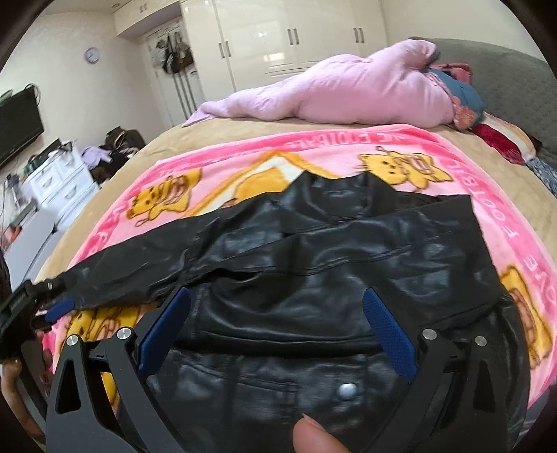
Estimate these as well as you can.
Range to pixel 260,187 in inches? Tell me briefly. It's about 16.9 inches away.
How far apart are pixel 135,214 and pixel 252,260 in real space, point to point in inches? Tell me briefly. Estimated: 15.4 inches.
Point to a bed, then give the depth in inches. 146,153, 38.1 inches
